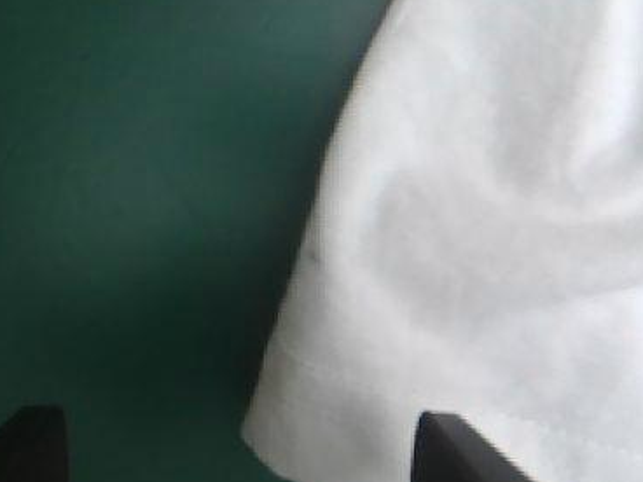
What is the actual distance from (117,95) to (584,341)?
90 millimetres

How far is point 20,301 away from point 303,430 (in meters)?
0.06

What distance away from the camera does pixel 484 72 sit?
0.468ft

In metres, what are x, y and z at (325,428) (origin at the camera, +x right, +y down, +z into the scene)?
(0.001, 0.032, 0.150)

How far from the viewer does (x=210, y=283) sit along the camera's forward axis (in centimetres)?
15.1

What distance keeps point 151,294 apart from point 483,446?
70mm

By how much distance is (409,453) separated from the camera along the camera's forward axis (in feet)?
0.50

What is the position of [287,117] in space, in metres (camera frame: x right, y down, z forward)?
(-0.006, -0.022, 0.151)

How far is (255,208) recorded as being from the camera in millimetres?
150

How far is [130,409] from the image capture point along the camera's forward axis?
6.05 inches

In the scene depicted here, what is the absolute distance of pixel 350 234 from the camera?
0.14m

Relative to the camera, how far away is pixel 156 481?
6.12 inches

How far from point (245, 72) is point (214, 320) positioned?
0.145 ft

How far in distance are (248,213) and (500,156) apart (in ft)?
0.14

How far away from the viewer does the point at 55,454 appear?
0.11 metres

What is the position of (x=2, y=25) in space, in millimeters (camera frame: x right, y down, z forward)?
(-56, -38, 148)

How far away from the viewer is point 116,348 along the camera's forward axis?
156 mm

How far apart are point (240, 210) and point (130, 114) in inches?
1.02
